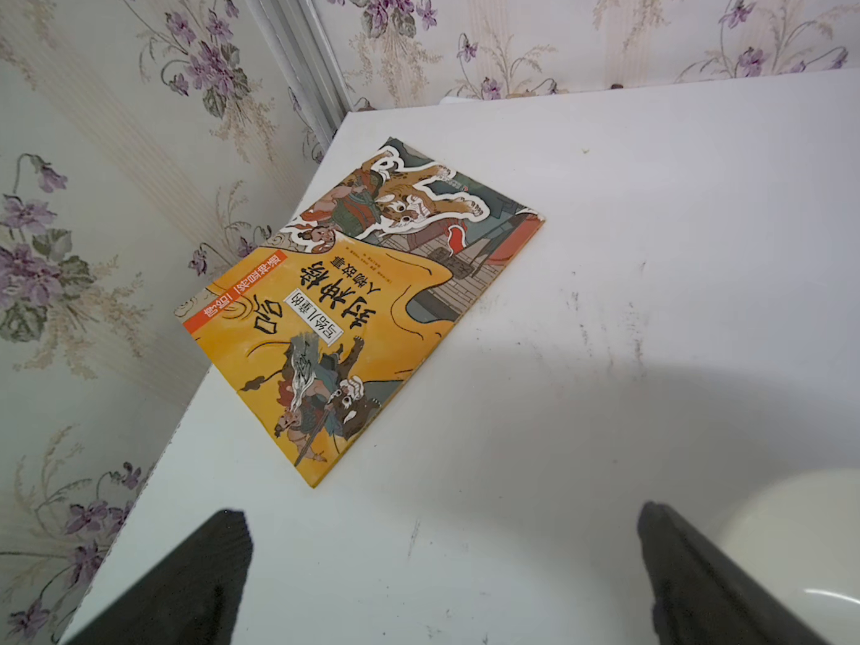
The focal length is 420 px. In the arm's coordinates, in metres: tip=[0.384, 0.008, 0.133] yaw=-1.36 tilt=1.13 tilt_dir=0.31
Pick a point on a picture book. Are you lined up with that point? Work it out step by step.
Picture book: pixel (325, 317)
Where the gripper would land if lowered vertically: (502, 578)
Offset right in the image ~ -0.112 m
Offset up in the image ~ 0.147 m
Image right, in the arm's axes = (cos(yaw), sin(yaw)) = (cos(-1.36), sin(-1.36)) = (0.209, -0.978)
Image up, in the arm's axes = (-sin(yaw), cos(yaw)) = (0.978, 0.209)
Move = offset right * image right + offset up * image up = -0.112 * (0.209, -0.978) + 0.147 * (0.978, 0.209) = (0.120, 0.140) m
Goal = tip + move = (0.384, 0.008) + (0.120, 0.140) = (0.504, 0.148) m
Length of the move = sqrt(0.120**2 + 0.140**2) = 0.184 m
Lined up (within 0.02 m)? 0.184 >= 0.02, so no
